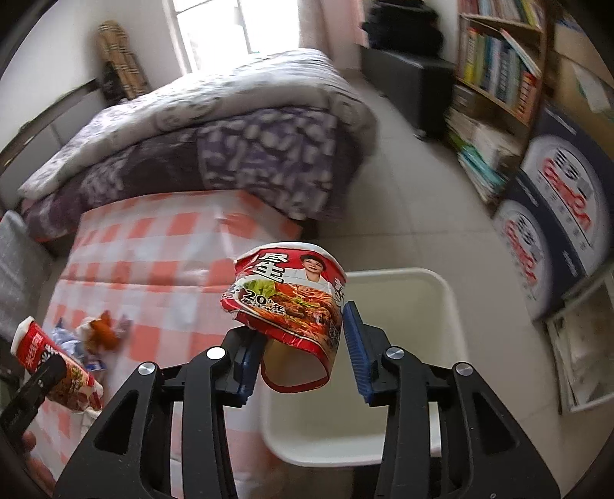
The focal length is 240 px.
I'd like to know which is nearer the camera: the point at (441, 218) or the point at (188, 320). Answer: point at (188, 320)
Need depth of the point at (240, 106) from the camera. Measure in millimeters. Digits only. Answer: 427
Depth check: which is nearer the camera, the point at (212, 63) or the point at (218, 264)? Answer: point at (218, 264)
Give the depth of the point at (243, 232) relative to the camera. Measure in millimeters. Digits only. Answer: 380
